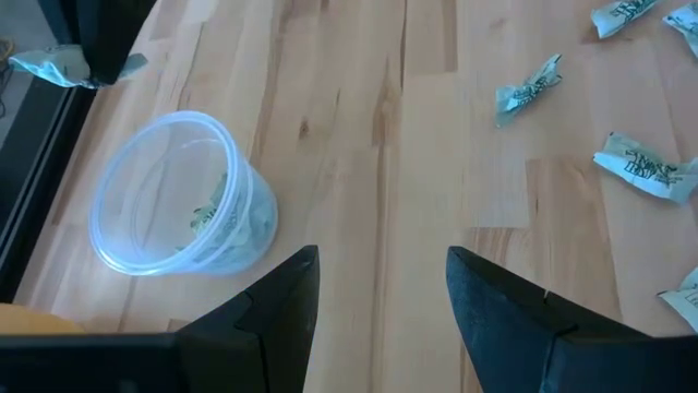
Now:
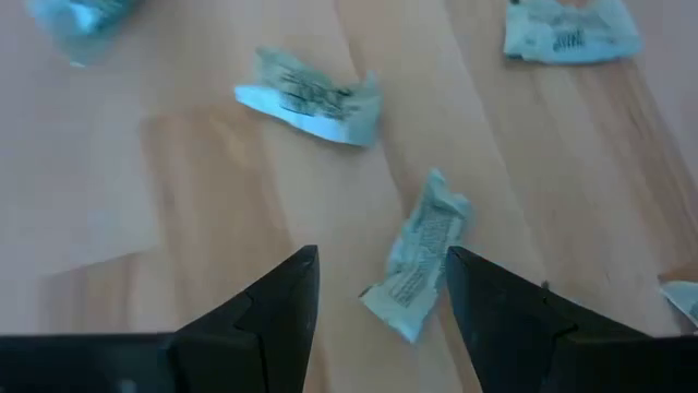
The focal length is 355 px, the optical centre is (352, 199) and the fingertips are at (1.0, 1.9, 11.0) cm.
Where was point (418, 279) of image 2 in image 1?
out of view
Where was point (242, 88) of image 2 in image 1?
[599, 154]
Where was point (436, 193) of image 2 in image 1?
out of view
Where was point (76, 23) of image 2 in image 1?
[506, 106]
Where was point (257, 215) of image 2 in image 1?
[590, 229]
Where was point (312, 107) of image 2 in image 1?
[647, 173]
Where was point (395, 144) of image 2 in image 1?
out of view
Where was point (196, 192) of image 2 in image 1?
[554, 206]
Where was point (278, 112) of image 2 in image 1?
[620, 172]
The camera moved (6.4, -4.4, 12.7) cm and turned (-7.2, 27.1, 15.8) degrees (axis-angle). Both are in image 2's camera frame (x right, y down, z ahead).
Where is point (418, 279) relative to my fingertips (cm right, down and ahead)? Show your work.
Match in image 1: out of view, so can't triangulate
Depth ≈ 12.6 cm
Right of the camera = (x − centre x) × depth ÷ focal length = (418 − 352) × 12.6 ÷ 355 = 2.3 cm
Down from the camera = (y − centre y) × depth ÷ focal length = (279 − 199) × 12.6 ÷ 355 = 2.8 cm
From the fingertips = (right, down, depth) − fingertips = (2.3, 2.8, 12.6) − (1.0, 1.9, 11.0) = (1.3, 0.9, 1.6) cm
Would the fingertips close on that exact spot? maybe
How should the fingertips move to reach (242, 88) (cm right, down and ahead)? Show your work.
Match in image 1: (599, 154)
Lens distortion: small
With the camera's turn undone = (599, 154) rotated by (7.2, -27.1, -15.8) degrees = (382, 83)
Parallax in x = 382 − 242 = 140 px
Pixels from centre = 382 − 352 = 30 px
Depth = (focal length × move right − pixels from centre × move ahead) ÷ parallax = (355 × 6.4 − 30 × 12.7) ÷ 140 = (2272 − 381) ÷ 140 = 1891 ÷ 140 = 13.5 cm
Right of the camera = (x − centre x) × depth ÷ focal length = (242 − 352) × 13.5 ÷ 355 = -4.2 cm
Down from the camera = (y − centre y) × depth ÷ focal length = (88 − 199) × 13.5 ÷ 355 = -4.2 cm
From the fingertips = (right, down, depth) − fingertips = (-4.2, -4.2, 13.5) − (1.0, 1.9, 11.0) = (-5.2, -6.1, 2.5) cm
Would the fingertips close on that exact spot? no
